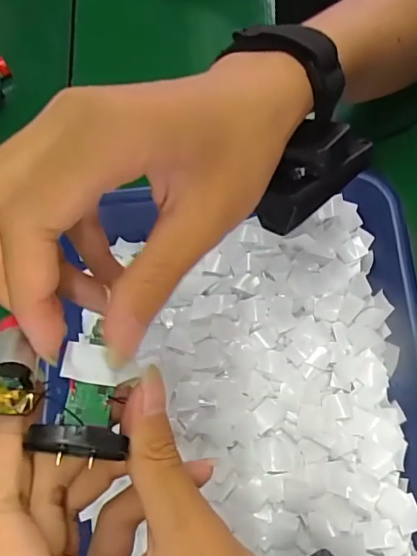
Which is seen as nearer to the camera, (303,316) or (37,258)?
(37,258)

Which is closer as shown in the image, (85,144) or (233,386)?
(85,144)

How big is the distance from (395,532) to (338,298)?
15.0 centimetres

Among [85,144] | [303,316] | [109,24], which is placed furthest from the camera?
[109,24]

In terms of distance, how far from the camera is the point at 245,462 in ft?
0.995

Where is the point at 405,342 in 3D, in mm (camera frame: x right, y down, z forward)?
(129, 43, 302)

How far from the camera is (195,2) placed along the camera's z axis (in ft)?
1.656

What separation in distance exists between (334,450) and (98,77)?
0.503 metres

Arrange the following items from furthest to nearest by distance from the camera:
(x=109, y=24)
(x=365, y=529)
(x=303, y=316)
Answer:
(x=109, y=24)
(x=303, y=316)
(x=365, y=529)

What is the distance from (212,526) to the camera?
0.159m

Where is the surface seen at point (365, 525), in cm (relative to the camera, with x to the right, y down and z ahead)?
(9.5, 15.0, 27.8)

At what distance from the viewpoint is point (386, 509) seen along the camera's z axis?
27.7cm

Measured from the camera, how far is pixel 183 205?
177 millimetres

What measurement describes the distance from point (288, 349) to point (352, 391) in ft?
0.165

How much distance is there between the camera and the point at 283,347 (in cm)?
32.2

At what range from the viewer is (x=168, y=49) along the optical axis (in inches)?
22.23

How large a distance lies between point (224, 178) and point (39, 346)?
8.7 cm

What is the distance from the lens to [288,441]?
0.303m

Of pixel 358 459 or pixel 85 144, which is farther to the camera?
pixel 358 459

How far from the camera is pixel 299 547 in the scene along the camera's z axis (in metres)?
0.282

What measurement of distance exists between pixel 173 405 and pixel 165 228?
0.570ft

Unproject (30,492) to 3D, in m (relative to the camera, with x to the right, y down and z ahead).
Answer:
(-0.056, 0.070, 0.161)

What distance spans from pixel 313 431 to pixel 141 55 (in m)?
0.467
